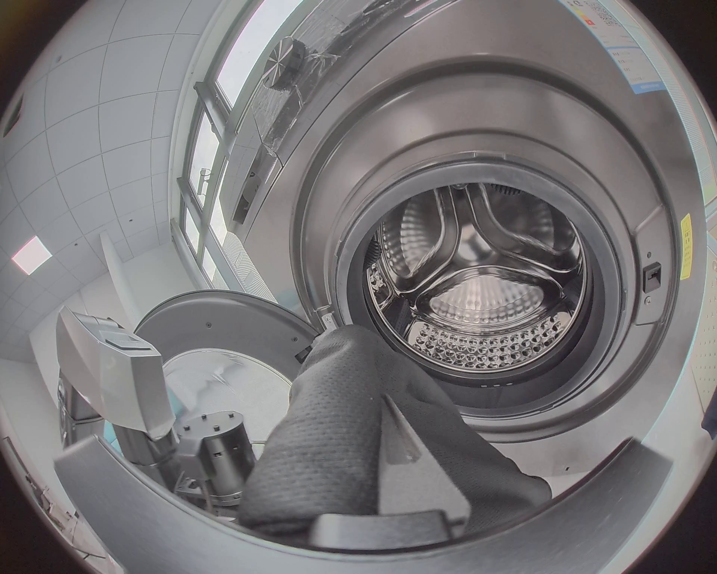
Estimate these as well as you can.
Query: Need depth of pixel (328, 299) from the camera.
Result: 0.278 meters
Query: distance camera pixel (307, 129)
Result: 0.152 meters
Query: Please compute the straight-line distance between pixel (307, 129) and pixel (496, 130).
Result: 0.162 meters
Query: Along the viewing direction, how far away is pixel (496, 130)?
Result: 0.092 meters
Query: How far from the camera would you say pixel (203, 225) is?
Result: 2.201 meters
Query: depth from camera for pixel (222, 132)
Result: 1.162 meters
